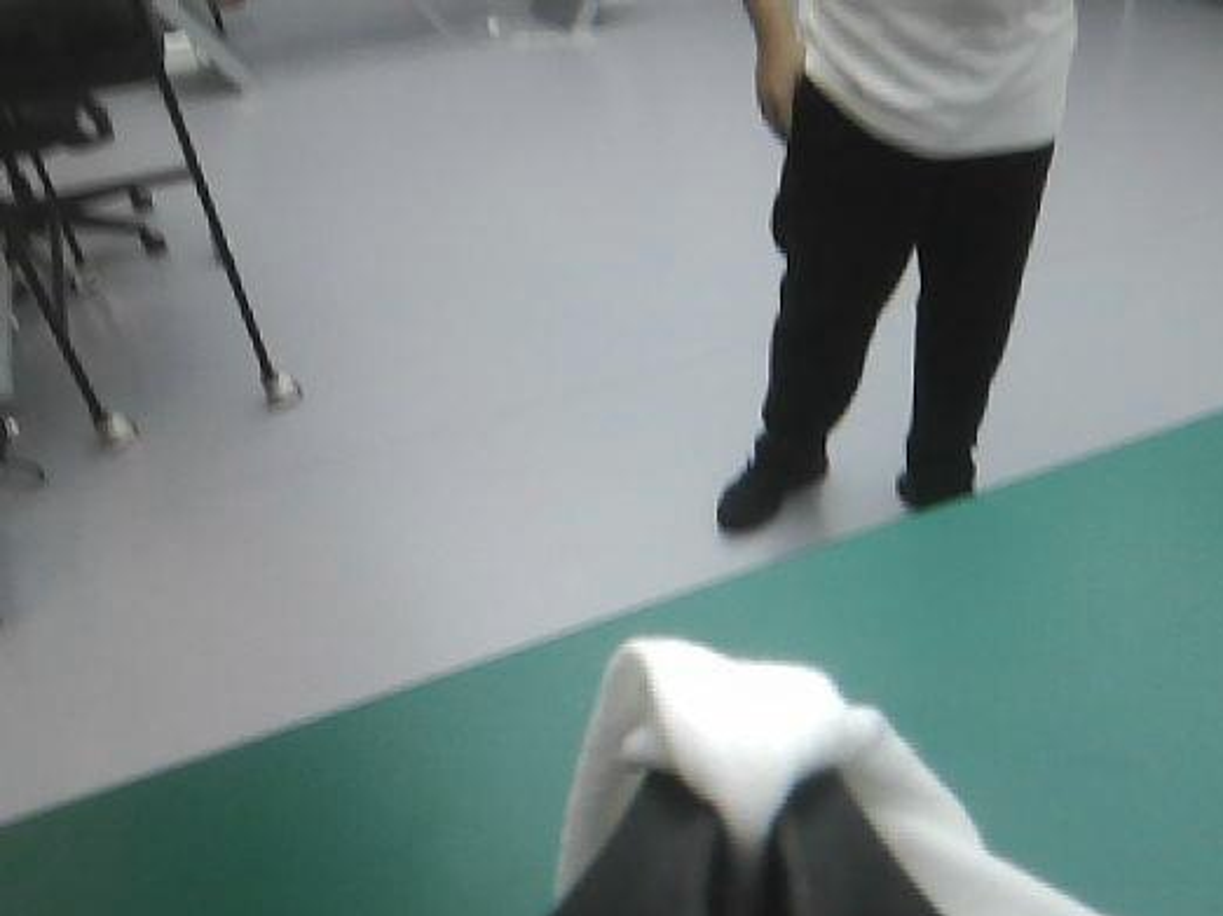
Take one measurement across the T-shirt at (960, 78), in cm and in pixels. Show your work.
True size ~ 33.2 cm
Edges: (811, 78), (1067, 78)
Apparent size = 1067 - 811 = 256 px
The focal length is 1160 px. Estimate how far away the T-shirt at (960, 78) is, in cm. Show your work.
Depth = focal length * true size / apparent size = 1160 * 33.2 / 256 = 150.4 cm
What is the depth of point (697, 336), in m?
2.799
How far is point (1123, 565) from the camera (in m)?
0.877
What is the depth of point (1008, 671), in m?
0.796
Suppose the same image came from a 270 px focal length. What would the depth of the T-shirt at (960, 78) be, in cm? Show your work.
Depth = focal length * true size / apparent size = 270 * 33.2 / 256 = 35.0 cm
